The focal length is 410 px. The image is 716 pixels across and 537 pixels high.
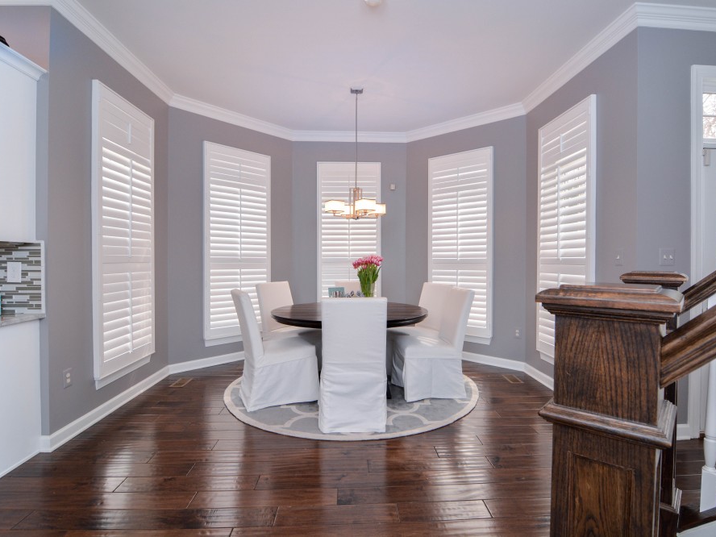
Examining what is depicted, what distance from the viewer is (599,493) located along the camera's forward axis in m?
0.63

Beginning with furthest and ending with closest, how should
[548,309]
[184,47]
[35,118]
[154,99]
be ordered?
1. [154,99]
2. [184,47]
3. [35,118]
4. [548,309]

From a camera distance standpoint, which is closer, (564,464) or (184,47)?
(564,464)

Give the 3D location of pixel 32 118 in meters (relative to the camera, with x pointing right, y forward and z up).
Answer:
(-1.99, 2.57, 0.92)

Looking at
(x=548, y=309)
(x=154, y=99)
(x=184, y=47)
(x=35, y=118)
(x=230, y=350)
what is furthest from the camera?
(x=230, y=350)

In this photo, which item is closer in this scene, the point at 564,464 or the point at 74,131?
the point at 564,464

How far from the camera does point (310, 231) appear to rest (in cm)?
524

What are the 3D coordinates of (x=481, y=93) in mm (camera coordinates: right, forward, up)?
(1230, 4027, 1739)

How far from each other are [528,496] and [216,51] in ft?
12.2

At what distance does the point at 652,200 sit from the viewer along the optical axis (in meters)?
2.70

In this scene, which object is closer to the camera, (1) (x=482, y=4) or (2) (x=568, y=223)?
(1) (x=482, y=4)

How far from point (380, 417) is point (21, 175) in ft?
8.84

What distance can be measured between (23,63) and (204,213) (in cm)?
209

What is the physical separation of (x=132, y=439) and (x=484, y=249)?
3702 millimetres

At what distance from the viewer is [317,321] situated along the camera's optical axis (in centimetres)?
306

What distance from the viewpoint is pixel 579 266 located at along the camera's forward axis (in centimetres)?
334

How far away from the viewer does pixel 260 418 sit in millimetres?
3055

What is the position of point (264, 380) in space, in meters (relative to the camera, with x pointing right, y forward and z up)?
(-0.72, 3.20, -0.87)

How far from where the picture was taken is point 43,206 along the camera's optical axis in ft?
8.54

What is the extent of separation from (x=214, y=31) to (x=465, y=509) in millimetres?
3442

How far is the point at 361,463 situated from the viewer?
7.83ft

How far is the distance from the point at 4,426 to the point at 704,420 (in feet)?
14.3

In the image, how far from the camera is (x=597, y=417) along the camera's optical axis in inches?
24.3
